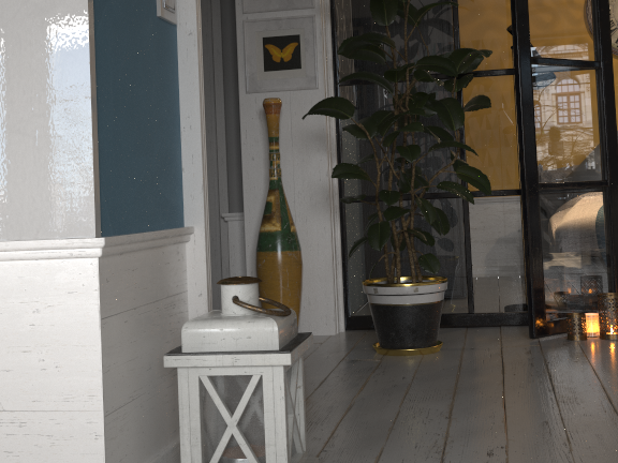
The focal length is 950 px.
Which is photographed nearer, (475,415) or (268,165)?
(475,415)

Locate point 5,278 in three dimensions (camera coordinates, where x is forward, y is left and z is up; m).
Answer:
(2.01, 0.63, -0.10)

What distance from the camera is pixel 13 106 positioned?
1961mm

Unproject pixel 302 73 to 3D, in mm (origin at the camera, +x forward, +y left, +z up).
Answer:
(4530, 34, 762)

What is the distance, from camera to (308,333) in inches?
92.2

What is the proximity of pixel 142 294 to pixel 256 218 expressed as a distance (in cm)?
242

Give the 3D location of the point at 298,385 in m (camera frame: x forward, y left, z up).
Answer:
(2.33, 0.02, -0.37)

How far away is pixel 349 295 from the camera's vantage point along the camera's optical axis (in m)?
4.70

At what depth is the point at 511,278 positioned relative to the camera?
14.9 feet

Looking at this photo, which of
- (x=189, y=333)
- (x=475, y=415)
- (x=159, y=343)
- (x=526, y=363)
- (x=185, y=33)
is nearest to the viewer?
(x=189, y=333)

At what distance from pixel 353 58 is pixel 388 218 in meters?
0.89

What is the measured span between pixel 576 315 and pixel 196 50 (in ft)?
7.44

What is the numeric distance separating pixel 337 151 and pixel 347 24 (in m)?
0.64

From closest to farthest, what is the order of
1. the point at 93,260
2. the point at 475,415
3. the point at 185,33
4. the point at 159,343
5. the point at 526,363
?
the point at 93,260, the point at 159,343, the point at 185,33, the point at 475,415, the point at 526,363

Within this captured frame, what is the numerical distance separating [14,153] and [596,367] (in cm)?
231

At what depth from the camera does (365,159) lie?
13.3 feet

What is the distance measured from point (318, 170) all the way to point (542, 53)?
118 cm

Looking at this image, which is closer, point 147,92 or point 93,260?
point 93,260

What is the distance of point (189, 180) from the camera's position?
2502 millimetres

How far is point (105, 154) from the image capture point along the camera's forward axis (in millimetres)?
2014

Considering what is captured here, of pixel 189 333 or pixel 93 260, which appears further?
pixel 189 333

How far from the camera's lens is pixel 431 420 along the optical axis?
2783 millimetres

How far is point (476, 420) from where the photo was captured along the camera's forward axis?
2.75m
